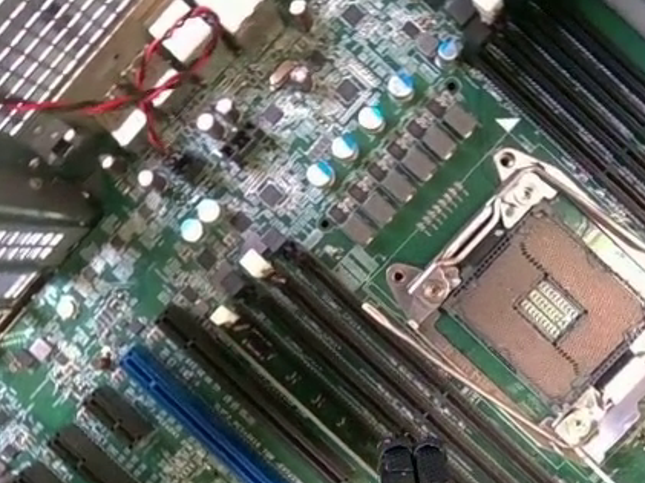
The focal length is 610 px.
Query: Would you say the motherboard seen at (336,177) sits under 30 centimeters away from the camera?
Result: yep
Query: I want to know how far the surface at (288,19) is from the camera. In cm, please.
Result: Somewhere near 22.1 centimeters.
Query: For this image, is the surface at (120,262) less than 40 centimeters away from the camera?
Result: yep
